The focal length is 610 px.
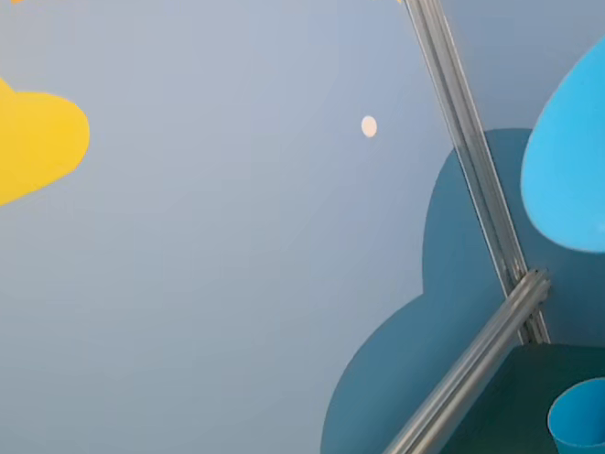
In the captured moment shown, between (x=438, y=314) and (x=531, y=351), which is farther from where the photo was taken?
(x=531, y=351)

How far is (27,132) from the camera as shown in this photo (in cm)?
54.7

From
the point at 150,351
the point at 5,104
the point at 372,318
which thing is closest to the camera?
the point at 5,104

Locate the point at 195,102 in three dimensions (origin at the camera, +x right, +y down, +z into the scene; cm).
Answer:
(-8.9, -10.8, 62.7)

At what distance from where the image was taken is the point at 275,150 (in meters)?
0.682

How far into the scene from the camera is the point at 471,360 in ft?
2.680

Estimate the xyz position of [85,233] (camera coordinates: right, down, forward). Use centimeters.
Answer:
(-15.7, 0.3, 57.0)

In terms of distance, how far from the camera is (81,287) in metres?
0.567

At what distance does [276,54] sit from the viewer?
0.684m

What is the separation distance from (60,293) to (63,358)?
46 mm

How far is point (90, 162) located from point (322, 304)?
0.268m

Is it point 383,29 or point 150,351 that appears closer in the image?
point 150,351

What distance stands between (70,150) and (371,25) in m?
0.372

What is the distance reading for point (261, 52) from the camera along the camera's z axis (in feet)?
2.206

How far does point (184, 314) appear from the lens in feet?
2.033

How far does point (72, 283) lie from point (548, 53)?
0.559 metres

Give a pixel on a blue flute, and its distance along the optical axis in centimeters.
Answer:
[602, 451], 45.9 centimeters

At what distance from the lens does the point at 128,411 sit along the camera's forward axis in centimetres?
58.7
